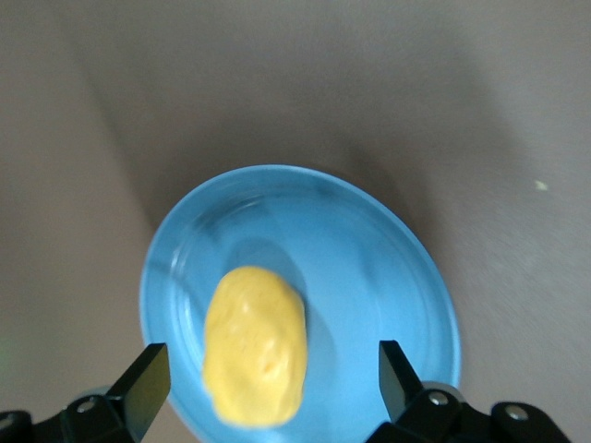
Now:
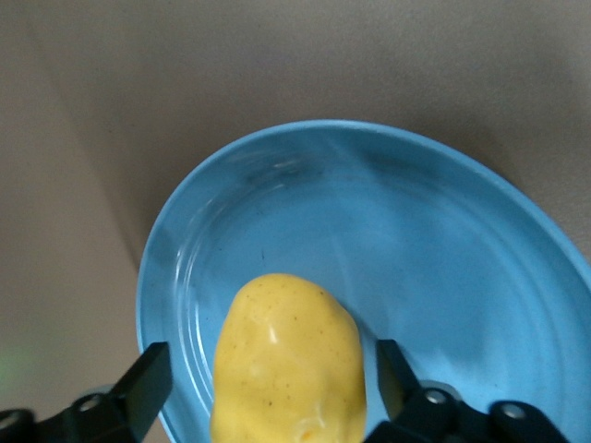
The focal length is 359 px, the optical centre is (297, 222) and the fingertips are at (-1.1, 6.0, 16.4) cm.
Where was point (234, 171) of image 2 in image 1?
[219, 192]
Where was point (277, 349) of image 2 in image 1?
[248, 314]
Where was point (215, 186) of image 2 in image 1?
[205, 203]
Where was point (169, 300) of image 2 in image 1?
[166, 290]
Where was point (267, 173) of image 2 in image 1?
[241, 195]
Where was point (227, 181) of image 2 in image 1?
[212, 201]
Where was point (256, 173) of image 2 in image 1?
[233, 196]
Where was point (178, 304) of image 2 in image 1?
[173, 292]
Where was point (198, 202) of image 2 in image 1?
[192, 215]
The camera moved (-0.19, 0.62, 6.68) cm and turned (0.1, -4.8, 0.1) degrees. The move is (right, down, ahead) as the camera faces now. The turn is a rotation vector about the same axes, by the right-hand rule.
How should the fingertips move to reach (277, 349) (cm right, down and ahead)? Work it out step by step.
Match in image 1: (248, 314)
Lens distortion: small
Without the rotation = (248, 314) rotated by (-0.1, 4.8, -0.1) degrees = (279, 314)
Parallax in y = 314 − 349 = -35 px
Pixels from centre = 314 − 222 = 92 px
Depth = (focal length × move down − pixels from centre × move ahead) ÷ parallax = (359 × 0.62 − 92 × 6.68) ÷ (-35) = (222.58 − 614.56) ÷ (-35) = -391.98 ÷ (-35) = 11.2 cm
Right of the camera = (x − centre x) × depth ÷ focal length = (277 − 297) × 11.2 ÷ 359 = -0.6 cm
Down from the camera = (y − centre y) × depth ÷ focal length = (349 − 222) × 11.2 ÷ 359 = 4.0 cm
From the fingertips = (right, down, depth) − fingertips = (-0.6, 4.0, 11.2) − (-1.1, 6.0, 16.4) = (0.5, -2.0, -5.2) cm
Between the fingers? no
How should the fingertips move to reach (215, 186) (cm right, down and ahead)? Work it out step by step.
Match in image 1: (205, 203)
Lens distortion: small
Without the rotation = (205, 203) rotated by (-0.1, 4.8, -0.1) degrees = (236, 204)
Parallax in x = 236 − 215 = 21 px
Pixels from centre = 236 − 297 = -61 px
Depth = (focal length × move right − pixels from centre × move ahead) ÷ parallax = (359 × (-0.19) − (-61) × 6.68) ÷ 21 = (-68.21 − (-407.48)) ÷ 21 = 339.27 ÷ 21 = 16.2 cm
Right of the camera = (x − centre x) × depth ÷ focal length = (215 − 297) × 16.2 ÷ 359 = -3.7 cm
Down from the camera = (y − centre y) × depth ÷ focal length = (186 − 222) × 16.2 ÷ 359 = -1.6 cm
From the fingertips = (right, down, depth) − fingertips = (-3.7, -1.6, 16.2) − (-1.1, 6.0, 16.4) = (-2.6, -7.6, -0.2) cm
Between the fingers? no
